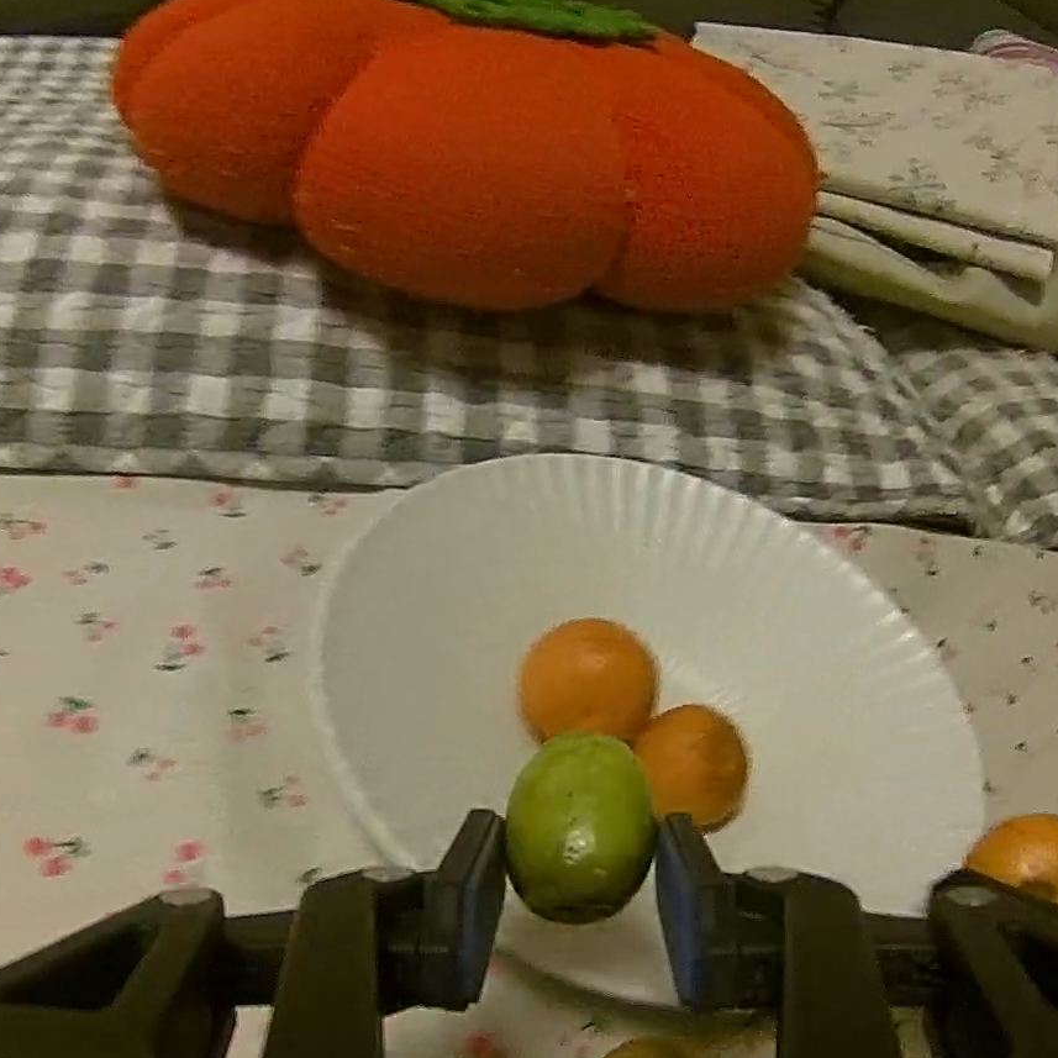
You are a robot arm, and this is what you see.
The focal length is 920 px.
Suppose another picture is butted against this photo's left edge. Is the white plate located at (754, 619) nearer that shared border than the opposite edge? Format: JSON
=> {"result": "no"}
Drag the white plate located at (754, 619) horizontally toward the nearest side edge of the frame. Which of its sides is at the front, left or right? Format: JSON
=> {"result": "right"}
